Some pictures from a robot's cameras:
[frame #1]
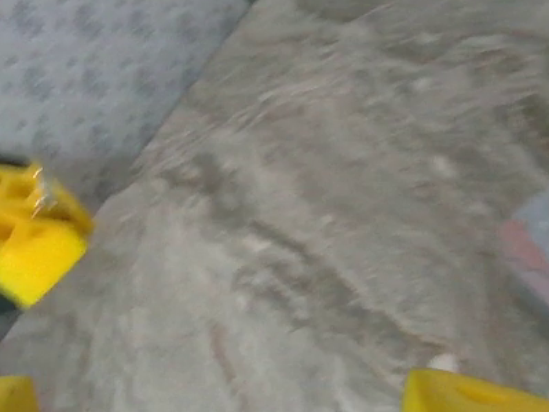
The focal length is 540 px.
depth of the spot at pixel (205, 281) I'd estimate 57.0 cm.
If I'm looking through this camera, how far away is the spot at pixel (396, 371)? The camera is 41.8 cm from the spot at pixel (396, 371).
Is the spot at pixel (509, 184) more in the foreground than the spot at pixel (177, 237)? yes
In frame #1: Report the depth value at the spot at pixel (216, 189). Estimated at 64.5 cm.
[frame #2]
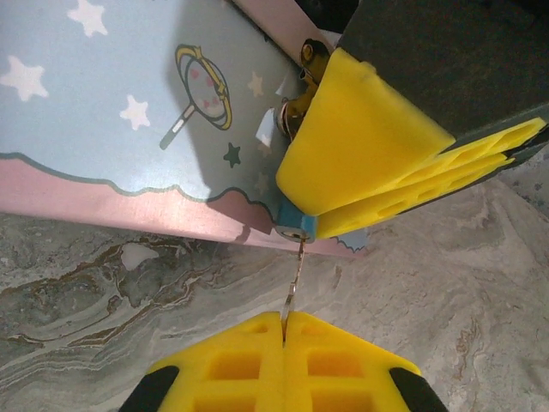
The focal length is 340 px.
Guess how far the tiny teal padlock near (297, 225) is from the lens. That's 9.2 cm.
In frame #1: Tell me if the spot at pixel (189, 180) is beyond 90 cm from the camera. no
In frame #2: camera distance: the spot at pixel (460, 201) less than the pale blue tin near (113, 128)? no
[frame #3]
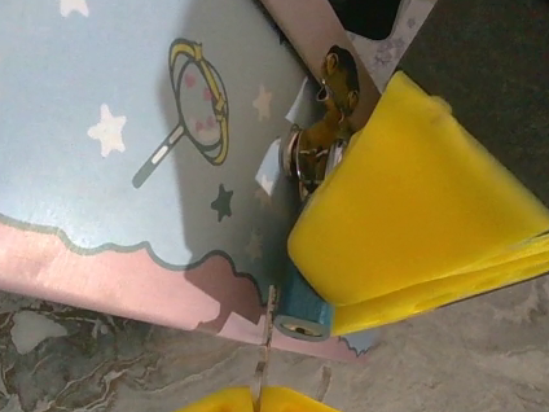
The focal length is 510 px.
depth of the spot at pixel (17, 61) Somewhere near 6.2 cm.
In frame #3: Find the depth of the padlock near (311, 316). 10.4 cm.
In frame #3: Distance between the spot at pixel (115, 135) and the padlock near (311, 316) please My estimate is 5.4 cm.
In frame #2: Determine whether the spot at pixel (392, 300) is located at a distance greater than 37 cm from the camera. no
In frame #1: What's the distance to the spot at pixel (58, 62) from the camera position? It's roughly 72.9 cm from the lens.
